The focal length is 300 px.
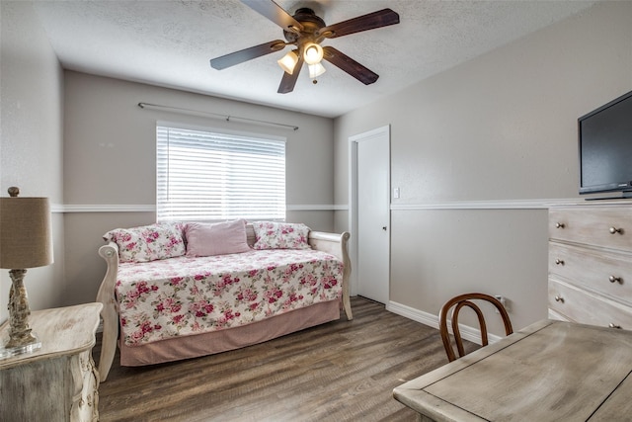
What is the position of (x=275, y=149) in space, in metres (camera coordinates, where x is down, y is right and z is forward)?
(-0.78, -0.52, 3.84)

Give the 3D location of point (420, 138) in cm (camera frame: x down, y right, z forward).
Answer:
(-72, 104, 301)

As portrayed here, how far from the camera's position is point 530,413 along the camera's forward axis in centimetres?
55

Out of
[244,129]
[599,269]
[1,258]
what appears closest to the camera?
[1,258]

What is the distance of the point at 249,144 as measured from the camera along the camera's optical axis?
12.0 ft

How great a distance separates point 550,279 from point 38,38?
11.3 ft

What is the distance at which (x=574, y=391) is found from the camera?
61 centimetres

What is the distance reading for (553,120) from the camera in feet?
6.79

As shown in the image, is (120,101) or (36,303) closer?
(36,303)

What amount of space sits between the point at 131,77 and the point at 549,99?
3.53 m

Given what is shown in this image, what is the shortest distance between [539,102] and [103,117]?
3.70 meters

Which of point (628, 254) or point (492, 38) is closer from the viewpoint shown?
point (628, 254)

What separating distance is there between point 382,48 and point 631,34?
4.79 feet

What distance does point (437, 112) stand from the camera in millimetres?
2832

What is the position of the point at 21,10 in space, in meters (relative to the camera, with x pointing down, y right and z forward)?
(-1.13, -1.66, 1.70)

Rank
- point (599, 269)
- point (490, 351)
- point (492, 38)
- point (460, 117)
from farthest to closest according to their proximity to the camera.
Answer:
point (460, 117) > point (492, 38) > point (599, 269) > point (490, 351)

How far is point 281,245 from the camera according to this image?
3.39 meters

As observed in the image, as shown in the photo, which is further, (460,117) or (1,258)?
(460,117)

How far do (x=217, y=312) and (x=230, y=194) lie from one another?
1.58 m

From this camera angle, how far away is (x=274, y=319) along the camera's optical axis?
8.53 ft

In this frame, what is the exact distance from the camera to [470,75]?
2.57 m

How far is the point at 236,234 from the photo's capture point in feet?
10.5

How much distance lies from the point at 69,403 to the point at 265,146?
309cm
